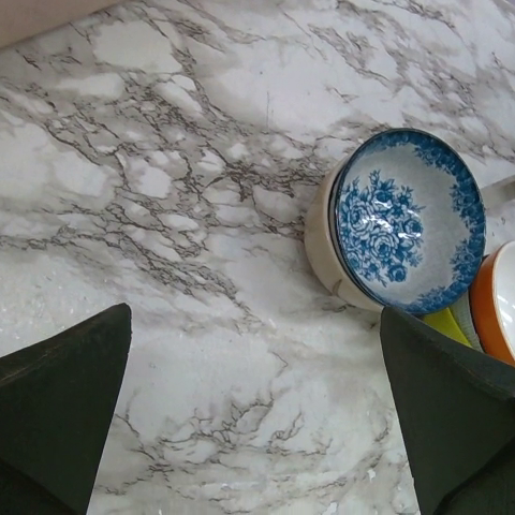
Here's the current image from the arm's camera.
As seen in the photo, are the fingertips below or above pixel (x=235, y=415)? above
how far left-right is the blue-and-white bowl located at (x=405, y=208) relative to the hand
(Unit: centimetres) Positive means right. 10.5
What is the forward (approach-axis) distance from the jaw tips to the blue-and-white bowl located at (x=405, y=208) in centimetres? 15.2
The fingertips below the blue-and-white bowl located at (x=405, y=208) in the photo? yes
